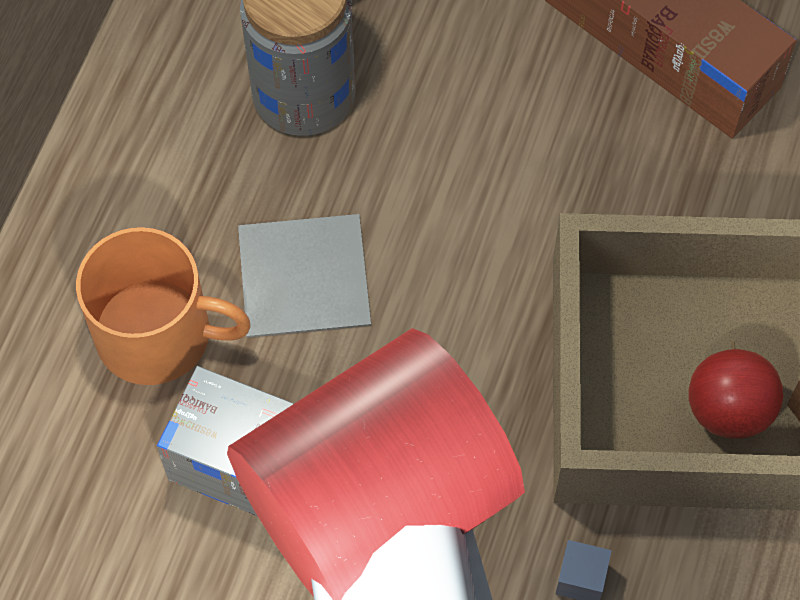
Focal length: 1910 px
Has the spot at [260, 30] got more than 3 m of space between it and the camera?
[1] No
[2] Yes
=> [1] No
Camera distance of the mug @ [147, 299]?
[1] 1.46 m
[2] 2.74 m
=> [1] 1.46 m
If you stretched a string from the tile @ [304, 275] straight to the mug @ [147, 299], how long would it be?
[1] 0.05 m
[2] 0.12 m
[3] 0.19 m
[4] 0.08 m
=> [2] 0.12 m
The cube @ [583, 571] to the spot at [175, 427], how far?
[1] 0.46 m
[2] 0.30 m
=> [2] 0.30 m
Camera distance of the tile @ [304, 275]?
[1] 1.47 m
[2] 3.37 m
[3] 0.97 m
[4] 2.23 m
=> [1] 1.47 m
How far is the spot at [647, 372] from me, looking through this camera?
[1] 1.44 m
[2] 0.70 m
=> [1] 1.44 m
